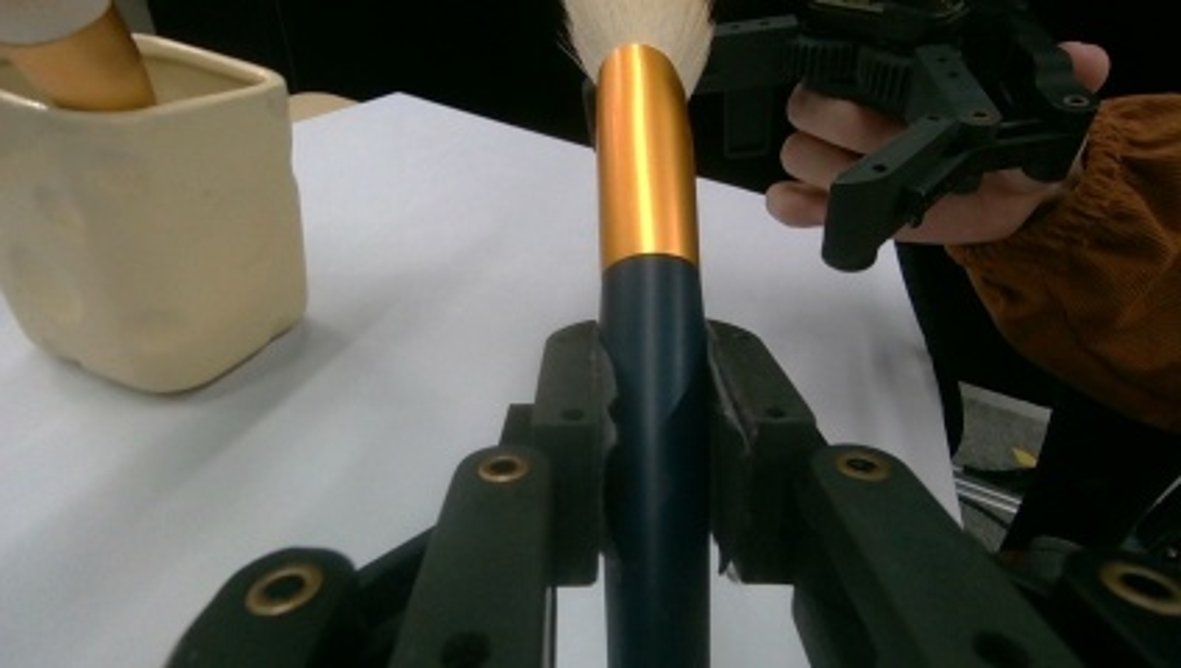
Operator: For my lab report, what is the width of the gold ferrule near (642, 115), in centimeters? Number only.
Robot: 1.5
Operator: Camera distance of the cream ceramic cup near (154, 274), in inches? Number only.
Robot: 7.7
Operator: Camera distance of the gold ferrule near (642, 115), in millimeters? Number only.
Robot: 95
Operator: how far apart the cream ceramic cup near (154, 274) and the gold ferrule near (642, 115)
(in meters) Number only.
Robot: 0.183
